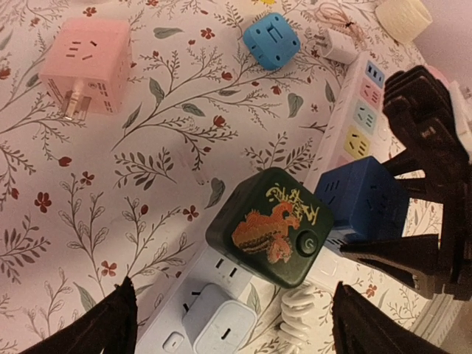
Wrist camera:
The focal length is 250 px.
Operator: As the image shows it, is the pink cube at (85, 66) left or right of the light blue cube at (271, 40)?
Robot: left
Operator: Across the image, toward the pink cube at (85, 66), which way does the white charger need to go? Left or right?
Robot: left
Operator: Toward the white charger, does the pink cube at (85, 66) need to move up or down in the image?
Robot: down
Operator: If the white charger were pushed to the light blue cube at (271, 40), would it move closer to the viewer or farther from the viewer?
Robot: farther
Operator: If the robot picked up the white charger and carried it over to the light blue cube at (271, 40), would it move up or down in the image?
Robot: up
Operator: Measured from the camera, is the light blue cube at (271, 40) closer or farther than the pink cube at (85, 66)?
Robot: farther
